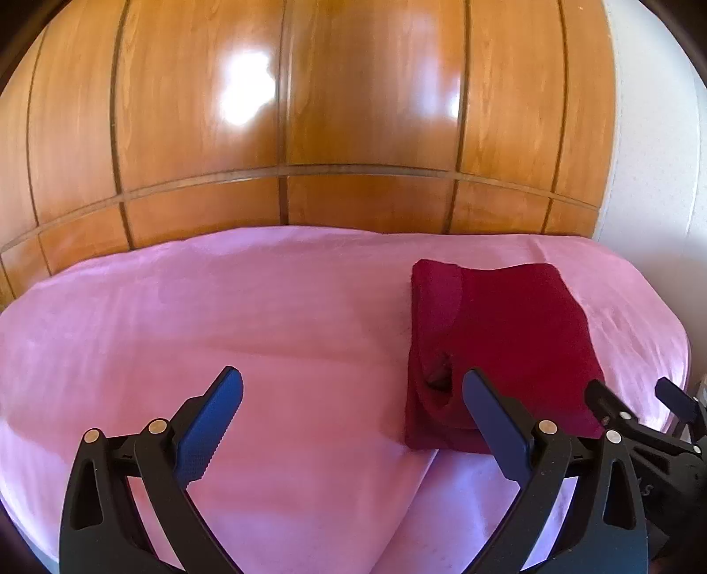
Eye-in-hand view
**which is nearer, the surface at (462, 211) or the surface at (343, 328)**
Going with the surface at (343, 328).

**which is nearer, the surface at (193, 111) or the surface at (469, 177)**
Going with the surface at (193, 111).

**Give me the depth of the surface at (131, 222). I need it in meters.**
0.427 meters.

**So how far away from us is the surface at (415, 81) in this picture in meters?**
About 0.410 meters.

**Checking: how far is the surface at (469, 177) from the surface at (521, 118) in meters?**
Roughly 0.228 meters.

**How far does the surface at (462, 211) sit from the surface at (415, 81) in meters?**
About 0.323 meters apart.

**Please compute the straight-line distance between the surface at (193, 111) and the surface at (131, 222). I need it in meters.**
Straight line: 0.268 meters.

